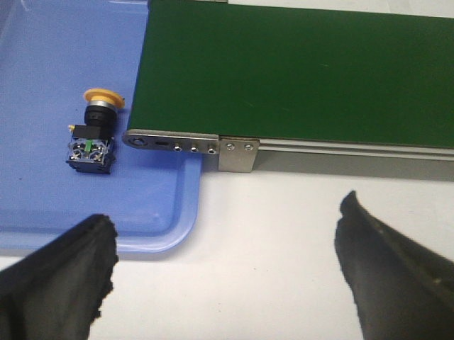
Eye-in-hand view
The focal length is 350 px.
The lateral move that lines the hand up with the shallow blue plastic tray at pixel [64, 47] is 0.178 metres left.
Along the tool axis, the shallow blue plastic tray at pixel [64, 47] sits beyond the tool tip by 0.318 metres.
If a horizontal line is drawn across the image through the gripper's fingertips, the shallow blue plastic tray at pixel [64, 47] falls above it.
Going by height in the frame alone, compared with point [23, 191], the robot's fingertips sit lower.
